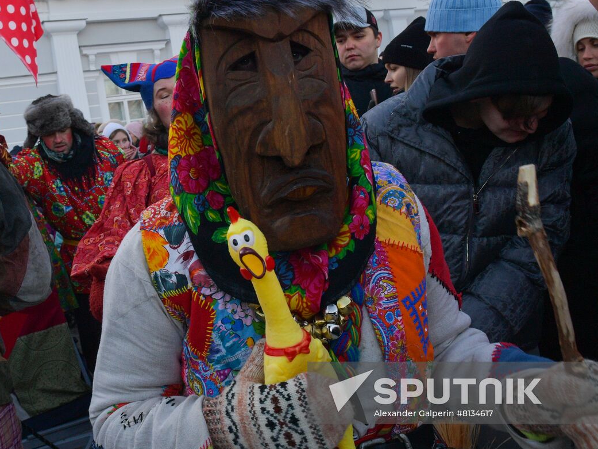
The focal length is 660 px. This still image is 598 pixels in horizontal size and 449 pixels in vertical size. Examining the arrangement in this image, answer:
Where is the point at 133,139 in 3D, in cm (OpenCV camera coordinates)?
(-194, -99, 771)

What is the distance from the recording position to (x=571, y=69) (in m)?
2.76

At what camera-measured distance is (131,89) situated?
11.8 ft

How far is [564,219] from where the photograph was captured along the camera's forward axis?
2.45 meters

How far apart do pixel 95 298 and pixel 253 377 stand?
1.79 m

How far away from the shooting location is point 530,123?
227 centimetres

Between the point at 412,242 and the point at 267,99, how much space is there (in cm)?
49

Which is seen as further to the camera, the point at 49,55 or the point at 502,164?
the point at 49,55

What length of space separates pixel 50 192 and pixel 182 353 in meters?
2.96

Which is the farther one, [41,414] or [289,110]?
[41,414]

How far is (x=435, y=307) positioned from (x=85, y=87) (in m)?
13.5

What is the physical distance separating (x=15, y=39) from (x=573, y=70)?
4768mm

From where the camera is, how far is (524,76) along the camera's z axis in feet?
7.03

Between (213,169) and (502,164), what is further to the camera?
(502,164)

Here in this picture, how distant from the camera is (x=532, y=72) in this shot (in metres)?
2.15

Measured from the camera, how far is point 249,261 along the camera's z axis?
3.85 ft

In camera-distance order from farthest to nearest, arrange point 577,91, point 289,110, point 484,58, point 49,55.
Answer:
1. point 49,55
2. point 577,91
3. point 484,58
4. point 289,110

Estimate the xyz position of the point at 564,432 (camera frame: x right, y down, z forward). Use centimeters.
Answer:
(49, 38, 126)

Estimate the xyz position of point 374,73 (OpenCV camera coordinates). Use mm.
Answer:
(491, -984, 4339)

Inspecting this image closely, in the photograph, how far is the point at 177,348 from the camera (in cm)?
143

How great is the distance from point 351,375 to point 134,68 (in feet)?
8.86

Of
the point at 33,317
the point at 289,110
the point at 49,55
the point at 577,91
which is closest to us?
the point at 289,110

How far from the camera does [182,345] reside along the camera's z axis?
4.70 ft
